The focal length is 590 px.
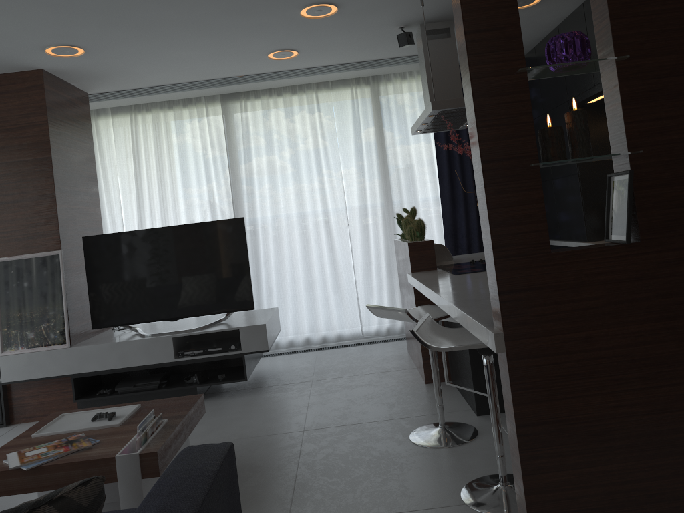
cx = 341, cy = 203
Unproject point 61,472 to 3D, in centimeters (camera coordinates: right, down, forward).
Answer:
(-111, 106, 233)

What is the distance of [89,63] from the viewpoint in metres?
4.35

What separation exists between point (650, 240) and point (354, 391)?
268 centimetres

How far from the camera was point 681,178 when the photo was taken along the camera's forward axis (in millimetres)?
1801

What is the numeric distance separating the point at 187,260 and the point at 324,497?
7.79 ft

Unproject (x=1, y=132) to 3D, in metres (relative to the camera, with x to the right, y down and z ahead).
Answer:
(-2.50, -0.52, 4.33)

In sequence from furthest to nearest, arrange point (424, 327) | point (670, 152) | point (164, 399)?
1. point (164, 399)
2. point (424, 327)
3. point (670, 152)

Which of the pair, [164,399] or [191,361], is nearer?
[164,399]

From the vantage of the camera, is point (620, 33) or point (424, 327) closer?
point (620, 33)

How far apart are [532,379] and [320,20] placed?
2980mm

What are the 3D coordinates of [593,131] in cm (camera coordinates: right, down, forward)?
(204, -59, 479)

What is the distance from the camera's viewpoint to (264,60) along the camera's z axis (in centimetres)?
482

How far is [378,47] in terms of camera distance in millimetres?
4855

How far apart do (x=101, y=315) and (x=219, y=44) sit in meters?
2.21

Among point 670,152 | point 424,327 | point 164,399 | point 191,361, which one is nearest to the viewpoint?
point 670,152

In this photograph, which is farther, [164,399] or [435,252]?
[435,252]

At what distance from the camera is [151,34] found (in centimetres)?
392

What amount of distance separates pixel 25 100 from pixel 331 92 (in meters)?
2.72

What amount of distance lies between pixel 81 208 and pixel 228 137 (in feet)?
5.30

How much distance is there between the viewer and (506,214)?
1.80 m

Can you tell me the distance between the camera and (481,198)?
1844 mm

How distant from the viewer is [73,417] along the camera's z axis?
2.97 meters

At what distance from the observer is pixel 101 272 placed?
14.6ft
